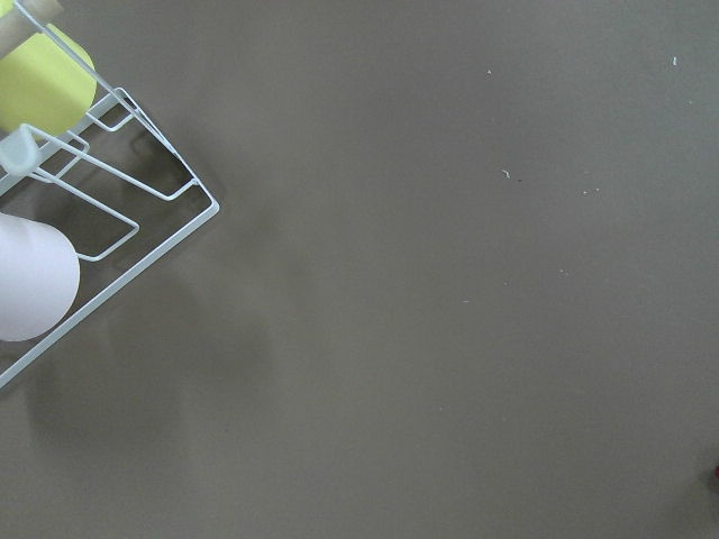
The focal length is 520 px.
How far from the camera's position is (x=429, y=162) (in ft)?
1.35

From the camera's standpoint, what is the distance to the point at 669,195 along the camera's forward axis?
395 millimetres

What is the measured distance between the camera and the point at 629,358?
0.38 meters

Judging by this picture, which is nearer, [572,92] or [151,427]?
[151,427]

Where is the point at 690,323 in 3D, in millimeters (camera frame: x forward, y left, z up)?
(378, -240, -37)

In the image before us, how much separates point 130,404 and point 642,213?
0.41 m

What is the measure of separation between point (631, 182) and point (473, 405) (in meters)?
0.21

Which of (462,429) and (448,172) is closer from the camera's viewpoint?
(462,429)

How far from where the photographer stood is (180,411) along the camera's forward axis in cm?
38.9

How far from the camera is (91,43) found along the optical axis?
447 mm

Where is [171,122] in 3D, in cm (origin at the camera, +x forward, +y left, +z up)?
(43.0, 15.5, 12.3)

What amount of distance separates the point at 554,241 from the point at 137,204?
0.33 metres

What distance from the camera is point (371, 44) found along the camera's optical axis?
43.2cm

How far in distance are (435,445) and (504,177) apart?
20.8 centimetres

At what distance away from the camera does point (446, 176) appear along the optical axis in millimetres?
408

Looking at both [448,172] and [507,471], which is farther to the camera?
[448,172]

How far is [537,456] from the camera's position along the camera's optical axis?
369 mm

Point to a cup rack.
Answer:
(101, 213)
